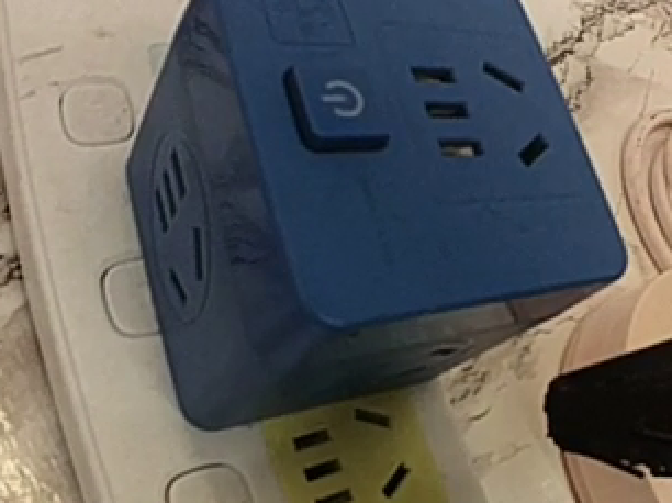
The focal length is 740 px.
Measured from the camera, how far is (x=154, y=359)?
134 millimetres

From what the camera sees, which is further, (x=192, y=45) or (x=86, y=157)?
(x=86, y=157)

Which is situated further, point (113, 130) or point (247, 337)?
point (113, 130)

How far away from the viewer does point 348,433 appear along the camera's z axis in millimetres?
144

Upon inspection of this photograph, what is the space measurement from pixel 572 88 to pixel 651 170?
1.76 inches

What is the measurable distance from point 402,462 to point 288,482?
2.5 centimetres

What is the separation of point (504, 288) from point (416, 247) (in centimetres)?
1.4

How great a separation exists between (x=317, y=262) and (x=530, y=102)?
0.05 meters

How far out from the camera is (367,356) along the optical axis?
0.346 feet

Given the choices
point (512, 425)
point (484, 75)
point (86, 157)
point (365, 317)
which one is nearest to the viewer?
point (365, 317)

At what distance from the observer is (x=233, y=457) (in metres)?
0.13

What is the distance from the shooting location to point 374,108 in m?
0.10

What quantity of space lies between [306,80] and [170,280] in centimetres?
4.8

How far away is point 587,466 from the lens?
0.19 m

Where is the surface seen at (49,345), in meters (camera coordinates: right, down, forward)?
(-0.055, 0.017, 0.134)

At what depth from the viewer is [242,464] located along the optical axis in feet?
0.43

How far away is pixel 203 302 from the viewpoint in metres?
0.11

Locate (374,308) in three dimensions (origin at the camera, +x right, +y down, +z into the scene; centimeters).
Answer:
(0.5, 0.7, 8.7)

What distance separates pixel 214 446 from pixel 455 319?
0.06 m

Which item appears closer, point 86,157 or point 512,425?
point 86,157

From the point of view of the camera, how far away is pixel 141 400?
0.426 ft

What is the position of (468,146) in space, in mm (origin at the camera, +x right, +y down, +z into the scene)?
(19, -16, 108)

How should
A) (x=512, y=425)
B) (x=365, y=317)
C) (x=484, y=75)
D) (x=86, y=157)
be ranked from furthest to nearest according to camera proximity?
(x=512, y=425) > (x=86, y=157) > (x=484, y=75) > (x=365, y=317)
